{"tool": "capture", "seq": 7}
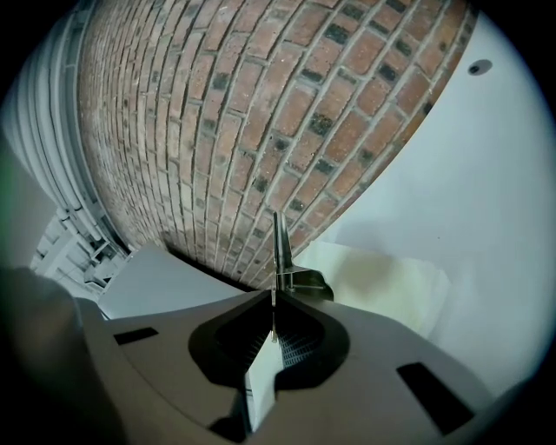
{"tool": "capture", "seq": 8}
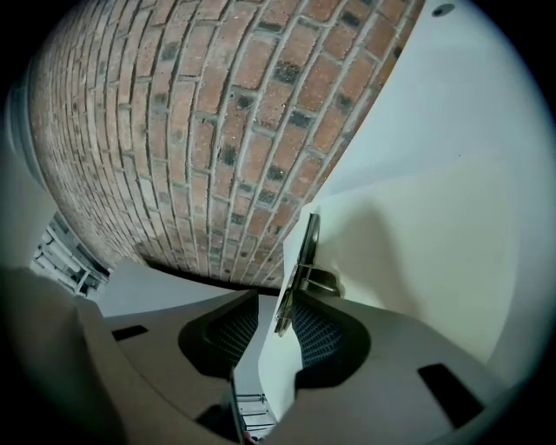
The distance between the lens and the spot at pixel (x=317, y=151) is 9.9 inches.
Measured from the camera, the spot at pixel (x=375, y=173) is 6.2 inches away.
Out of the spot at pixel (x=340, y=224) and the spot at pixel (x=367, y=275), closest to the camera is the spot at pixel (x=367, y=275).
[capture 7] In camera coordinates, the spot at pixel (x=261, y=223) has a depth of 16.9 inches.
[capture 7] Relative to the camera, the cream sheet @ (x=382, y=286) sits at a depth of 3.7 inches.
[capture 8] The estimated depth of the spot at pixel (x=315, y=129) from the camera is 8.7 inches.
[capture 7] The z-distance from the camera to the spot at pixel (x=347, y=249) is 6.4 inches.
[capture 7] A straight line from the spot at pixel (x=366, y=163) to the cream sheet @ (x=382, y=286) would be 10.4 inches long.
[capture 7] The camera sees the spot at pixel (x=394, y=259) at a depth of 3.8 inches.
